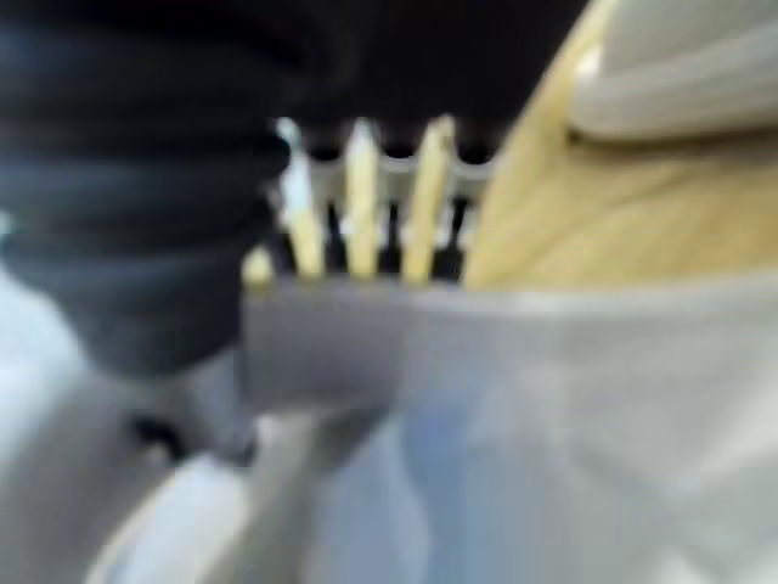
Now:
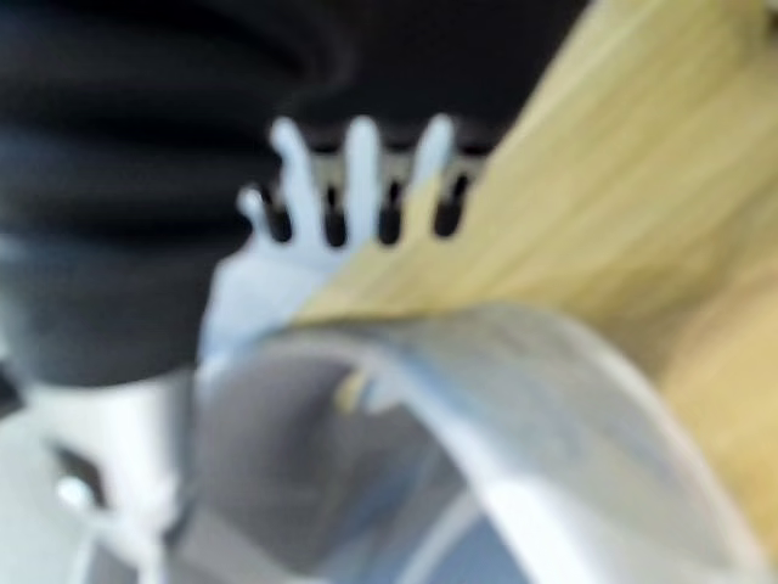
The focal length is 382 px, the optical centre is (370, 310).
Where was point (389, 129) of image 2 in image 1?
on the gripper
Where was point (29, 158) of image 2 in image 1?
on the gripper
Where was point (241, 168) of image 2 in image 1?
on the gripper
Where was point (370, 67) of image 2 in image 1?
on the gripper
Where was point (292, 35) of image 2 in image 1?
on the gripper
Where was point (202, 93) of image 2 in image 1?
on the gripper
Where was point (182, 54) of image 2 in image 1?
on the gripper
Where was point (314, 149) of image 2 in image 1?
on the gripper
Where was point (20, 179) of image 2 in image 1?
on the gripper
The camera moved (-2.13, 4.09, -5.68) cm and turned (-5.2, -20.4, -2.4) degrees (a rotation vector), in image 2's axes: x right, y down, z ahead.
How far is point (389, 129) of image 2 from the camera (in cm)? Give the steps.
In image 1: it moves with the camera, so can't triangulate
Estimated depth ≈ 8.1 cm
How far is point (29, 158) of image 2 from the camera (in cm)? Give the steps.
In image 1: it moves with the camera, so can't triangulate
Estimated depth ≈ 4.9 cm
